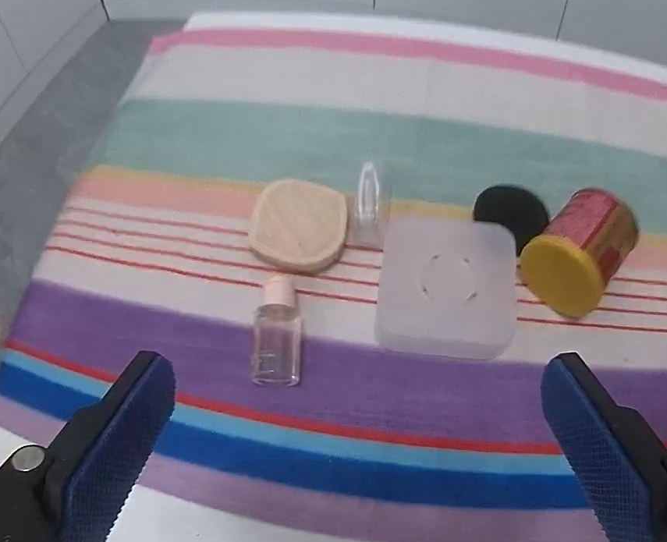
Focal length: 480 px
Operator: distance camera the striped cloth at pixel <438, 89>
Use cm. A rough figure will do. If something is missing from the image, reply 'missing'.
Robot: 38
Operator: Tell me if the black round disc is beyond 20 cm from the camera. If something is missing from the image, reply 'missing'.
Robot: Yes
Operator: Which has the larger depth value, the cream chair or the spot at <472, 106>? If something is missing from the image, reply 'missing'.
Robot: missing
Operator: Give a pixel on the frosted square box, and its distance along the optical axis in cm. If something is missing from the image, reply 'missing'.
Robot: <445, 288>, 27 cm
